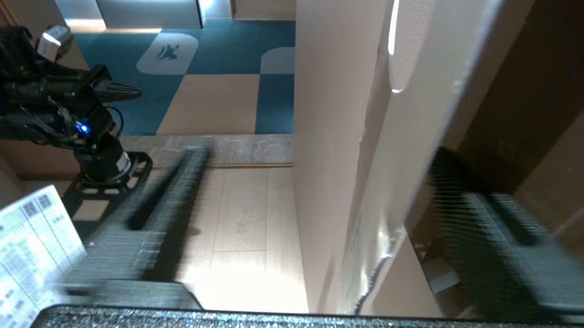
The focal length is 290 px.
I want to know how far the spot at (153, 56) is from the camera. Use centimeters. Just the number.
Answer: 249.5
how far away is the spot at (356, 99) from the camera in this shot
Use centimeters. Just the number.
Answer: 30.8
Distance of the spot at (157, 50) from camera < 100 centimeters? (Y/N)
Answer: N.
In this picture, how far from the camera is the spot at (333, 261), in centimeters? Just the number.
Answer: 49.6
